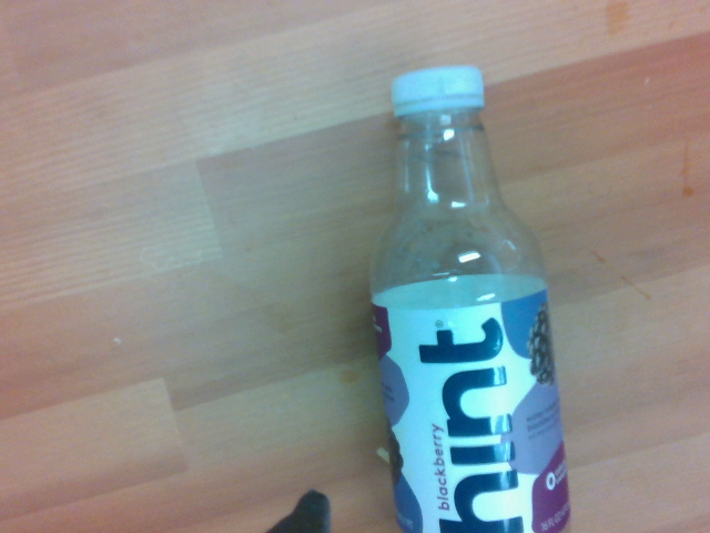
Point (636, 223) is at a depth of 0.267 m.
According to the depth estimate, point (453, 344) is 0.212 m from the camera.
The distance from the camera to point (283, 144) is 0.256 m.
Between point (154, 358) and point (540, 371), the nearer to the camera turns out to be point (540, 371).
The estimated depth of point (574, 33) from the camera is 0.258 m.
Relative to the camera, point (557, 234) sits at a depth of 0.266 m.
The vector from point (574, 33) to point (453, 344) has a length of 0.132 m.
